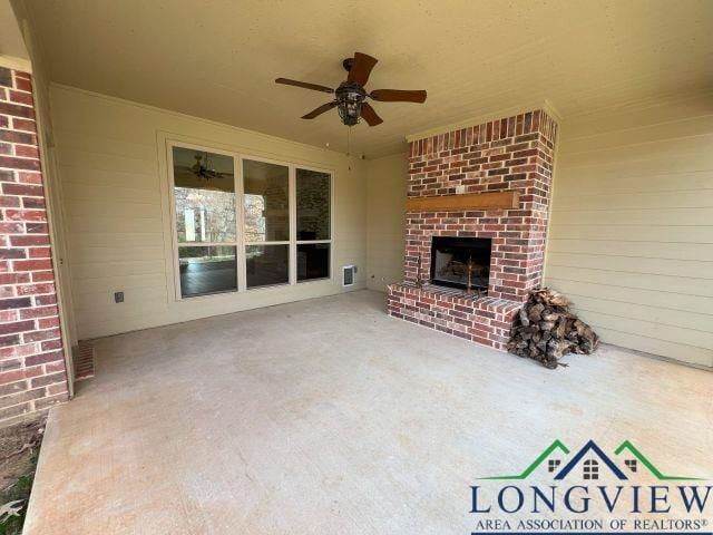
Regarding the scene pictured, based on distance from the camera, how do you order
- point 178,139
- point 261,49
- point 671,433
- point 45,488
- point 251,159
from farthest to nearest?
1. point 251,159
2. point 178,139
3. point 261,49
4. point 671,433
5. point 45,488

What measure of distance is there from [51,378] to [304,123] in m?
3.50

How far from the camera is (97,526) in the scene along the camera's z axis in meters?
1.26

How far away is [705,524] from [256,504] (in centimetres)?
201

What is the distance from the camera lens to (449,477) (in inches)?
60.8

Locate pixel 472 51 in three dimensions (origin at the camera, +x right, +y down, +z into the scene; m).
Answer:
(0.90, -1.67, 2.32)

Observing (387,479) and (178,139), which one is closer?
(387,479)

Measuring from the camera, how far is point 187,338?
11.0 ft

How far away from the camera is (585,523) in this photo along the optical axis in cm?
133

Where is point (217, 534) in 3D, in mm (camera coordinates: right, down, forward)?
(-572, 1101, 1235)

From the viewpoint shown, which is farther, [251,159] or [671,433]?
[251,159]

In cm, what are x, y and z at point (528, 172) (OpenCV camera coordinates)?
(188, -104, 328)

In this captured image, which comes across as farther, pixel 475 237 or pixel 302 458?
pixel 475 237

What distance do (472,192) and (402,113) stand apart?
50.1 inches

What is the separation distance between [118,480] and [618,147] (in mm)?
4918

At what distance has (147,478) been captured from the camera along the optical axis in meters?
1.50

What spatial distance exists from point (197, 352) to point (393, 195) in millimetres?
4056

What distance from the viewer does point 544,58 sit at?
2.36 meters

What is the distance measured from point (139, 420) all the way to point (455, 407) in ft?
6.95

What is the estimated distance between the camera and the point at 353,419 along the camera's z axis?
1985 mm

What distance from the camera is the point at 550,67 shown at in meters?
2.48

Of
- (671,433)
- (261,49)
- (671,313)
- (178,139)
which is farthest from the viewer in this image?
(178,139)

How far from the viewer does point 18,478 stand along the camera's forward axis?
4.99 ft
